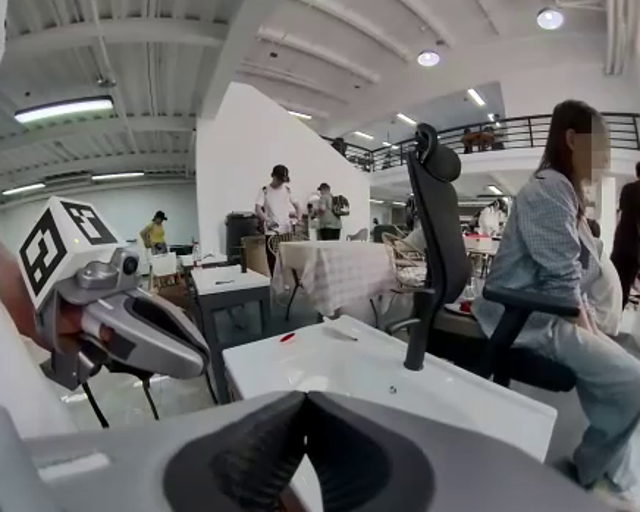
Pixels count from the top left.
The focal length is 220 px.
<question>Which is farther from the spot the photo was taken from, the surface at <332, 236> or the sink at <452, 414>? Answer in a sentence.</question>
<answer>I think the surface at <332, 236>.</answer>
<question>Which is the far one, the surface at <480, 144> or the surface at <448, 165>? Tell me briefly.</question>
<answer>Farther: the surface at <480, 144></answer>
<question>Need depth of the surface at <444, 162> from the camera. Use meters. Answer in a sentence.</question>
<answer>The depth is 0.77 m.</answer>
<question>Which has the larger depth value, the surface at <132, 402> or the surface at <150, 172>? Tell me briefly.</question>
<answer>Farther: the surface at <150, 172></answer>
